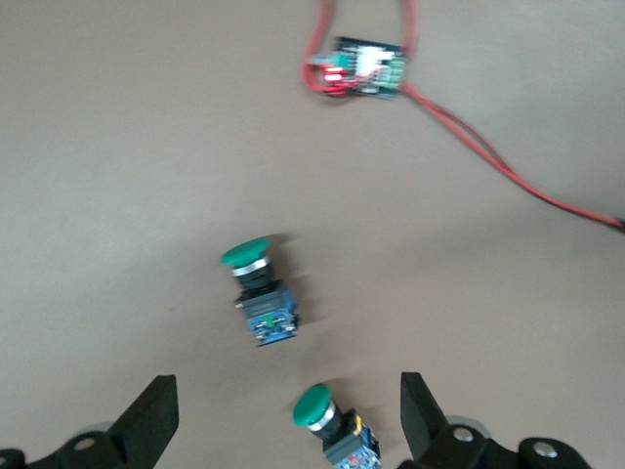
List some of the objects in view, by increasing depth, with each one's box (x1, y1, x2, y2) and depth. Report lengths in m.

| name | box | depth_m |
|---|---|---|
| small circuit board | [333, 37, 406, 99] | 0.262 |
| red wire | [302, 0, 625, 230] | 0.276 |
| green push button | [222, 238, 271, 269] | 0.279 |
| green push button | [293, 384, 331, 427] | 0.309 |

